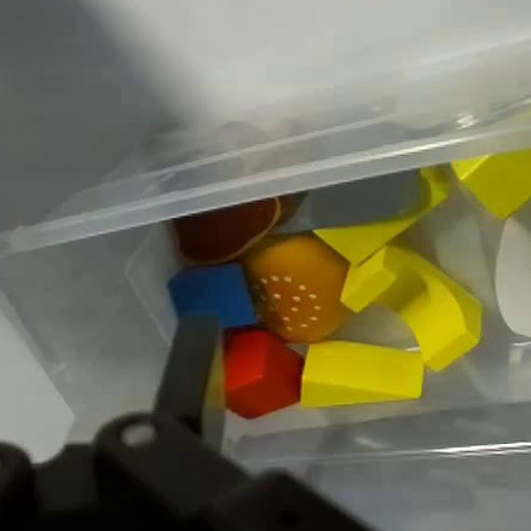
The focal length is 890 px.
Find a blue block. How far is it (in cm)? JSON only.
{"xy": [213, 294], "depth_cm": 40.5}
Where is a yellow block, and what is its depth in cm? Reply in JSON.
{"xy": [362, 374], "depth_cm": 41.9}
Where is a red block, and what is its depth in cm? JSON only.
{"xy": [261, 374], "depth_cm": 40.8}
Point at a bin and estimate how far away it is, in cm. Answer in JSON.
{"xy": [52, 296], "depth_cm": 35.1}
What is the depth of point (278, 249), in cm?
39.7
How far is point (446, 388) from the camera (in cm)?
49.6
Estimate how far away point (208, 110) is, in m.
0.404
